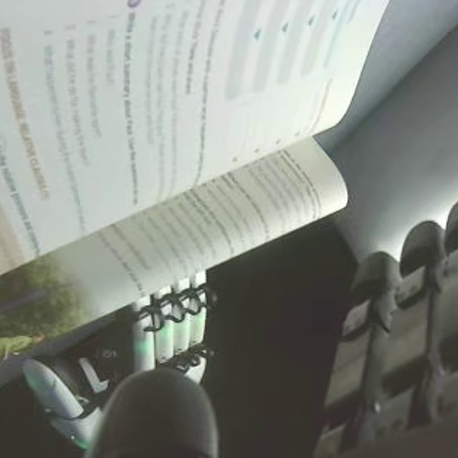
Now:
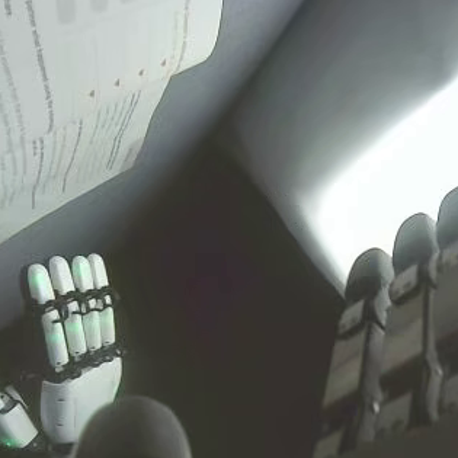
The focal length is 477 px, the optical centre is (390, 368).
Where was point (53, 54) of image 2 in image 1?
[213, 126]
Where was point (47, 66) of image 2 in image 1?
[206, 136]
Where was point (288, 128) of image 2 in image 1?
[378, 183]
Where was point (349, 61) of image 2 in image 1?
[447, 127]
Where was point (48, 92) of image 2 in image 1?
[201, 157]
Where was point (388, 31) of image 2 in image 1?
out of view
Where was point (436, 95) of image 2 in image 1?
out of view
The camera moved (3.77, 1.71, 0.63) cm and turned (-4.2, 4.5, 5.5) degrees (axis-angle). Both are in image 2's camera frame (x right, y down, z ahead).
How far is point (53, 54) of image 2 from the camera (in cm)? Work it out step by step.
In image 1: (213, 126)
Lens distortion: too large to triangulate
Depth ≈ 22.2 cm
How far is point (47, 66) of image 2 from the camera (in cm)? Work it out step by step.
In image 1: (206, 136)
Lens distortion: too large to triangulate
Depth ≈ 22.4 cm
